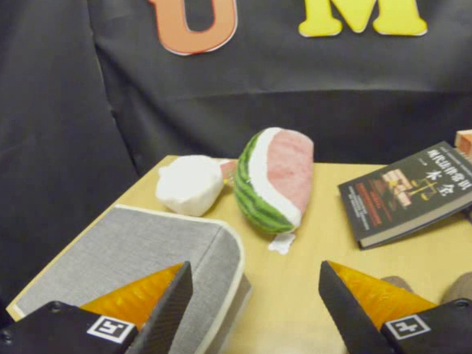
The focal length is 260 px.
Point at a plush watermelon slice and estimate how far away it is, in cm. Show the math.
Location: (275, 182)
Edge pixels: (234, 177), (312, 183)
Apparent size = sqrt((312 - 234)^2 + (183 - 177)^2) = 78 px
True size: about 14.4 cm
Depth = focal length * true size / apparent size = 260 * 14.4 / 78 = 48.0 cm
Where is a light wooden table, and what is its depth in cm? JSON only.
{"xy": [296, 307], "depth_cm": 31.6}
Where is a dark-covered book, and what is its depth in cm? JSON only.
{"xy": [414, 189], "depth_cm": 41.3}
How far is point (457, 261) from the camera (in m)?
0.312
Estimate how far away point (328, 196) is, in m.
0.563
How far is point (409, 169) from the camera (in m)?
0.464
